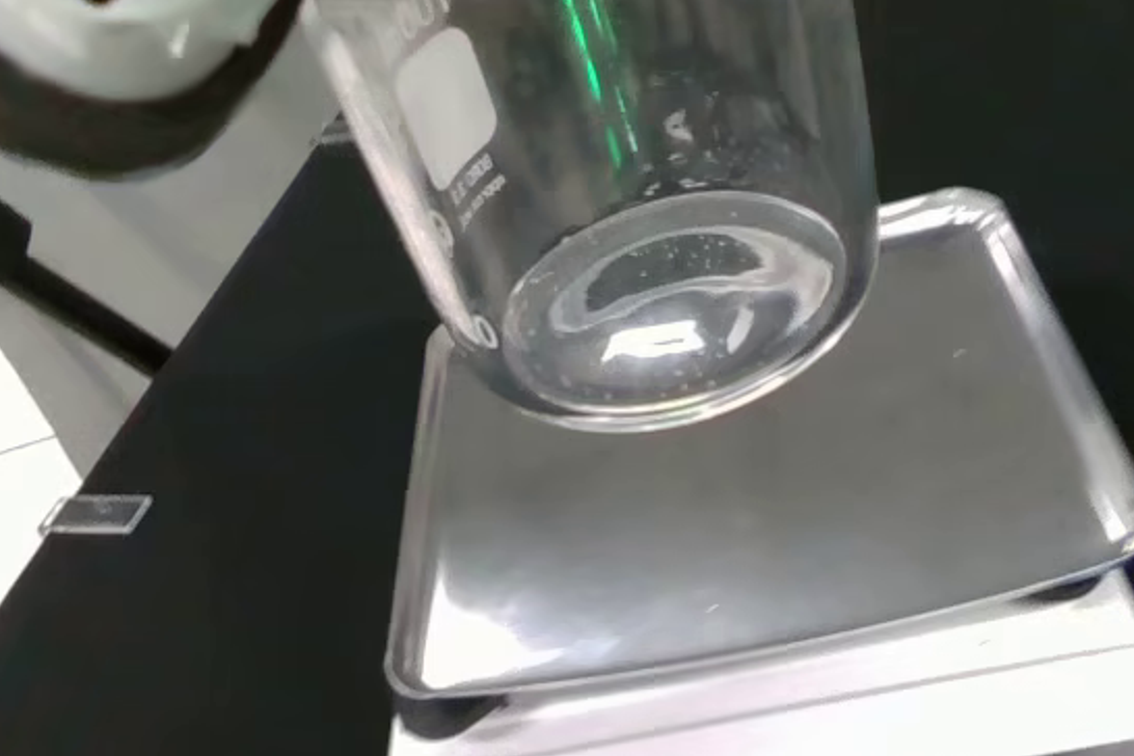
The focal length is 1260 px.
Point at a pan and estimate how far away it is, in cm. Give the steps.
Location: (757, 507)
Endpoints: (401, 554), (1082, 365)
Apparent size = sqrt((1082 - 401)^2 + (554 - 365)^2) = 707 px
Physical size: about 18.9 cm
Depth = focal length * physical size / apparent size = 1260 * 18.9 / 707 = 33.7 cm
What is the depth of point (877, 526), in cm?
31.7
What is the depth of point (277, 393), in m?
0.53
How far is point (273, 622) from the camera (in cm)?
43.1
